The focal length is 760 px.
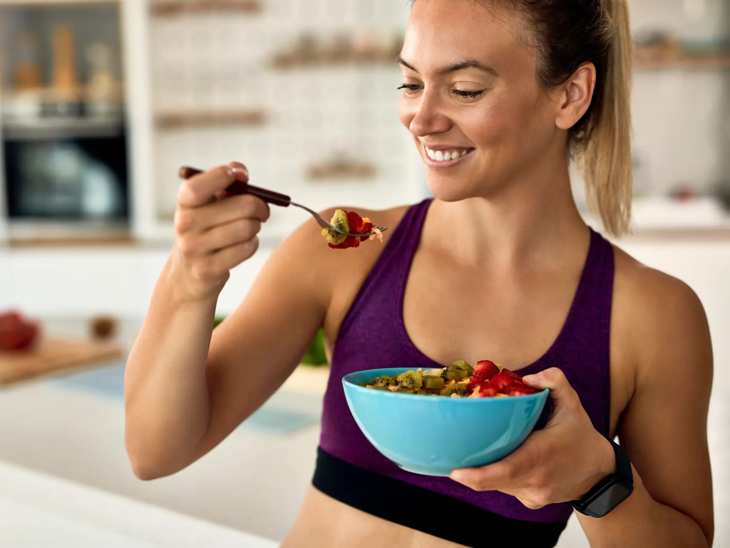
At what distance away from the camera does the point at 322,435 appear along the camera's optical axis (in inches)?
42.8

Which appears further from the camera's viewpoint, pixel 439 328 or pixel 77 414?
pixel 77 414

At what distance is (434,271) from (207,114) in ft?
11.5

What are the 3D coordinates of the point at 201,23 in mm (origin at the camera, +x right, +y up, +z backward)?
(-921, 1417, -4293)

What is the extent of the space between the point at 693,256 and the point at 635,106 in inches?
38.9

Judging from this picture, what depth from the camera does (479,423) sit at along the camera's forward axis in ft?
2.21

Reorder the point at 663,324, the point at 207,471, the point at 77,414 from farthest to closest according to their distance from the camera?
the point at 77,414 > the point at 207,471 > the point at 663,324

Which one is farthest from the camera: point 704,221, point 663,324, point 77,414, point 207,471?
point 704,221

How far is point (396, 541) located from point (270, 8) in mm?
3764

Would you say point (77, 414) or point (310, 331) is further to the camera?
point (77, 414)

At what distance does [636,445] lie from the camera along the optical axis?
1.02 m

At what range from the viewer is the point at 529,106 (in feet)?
3.21

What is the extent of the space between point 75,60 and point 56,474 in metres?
3.60

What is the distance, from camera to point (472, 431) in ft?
2.22

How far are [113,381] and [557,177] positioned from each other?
1.10 m

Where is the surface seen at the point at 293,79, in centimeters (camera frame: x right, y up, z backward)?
(-40, 110, -429)

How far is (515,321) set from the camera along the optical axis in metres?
1.06

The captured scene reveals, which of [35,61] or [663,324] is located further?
[35,61]

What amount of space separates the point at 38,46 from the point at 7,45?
0.18m

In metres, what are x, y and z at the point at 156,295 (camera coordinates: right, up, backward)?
(-0.23, -0.02, -0.82)

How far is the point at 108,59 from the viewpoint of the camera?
4.29m

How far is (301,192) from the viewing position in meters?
4.39

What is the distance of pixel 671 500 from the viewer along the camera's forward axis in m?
1.00
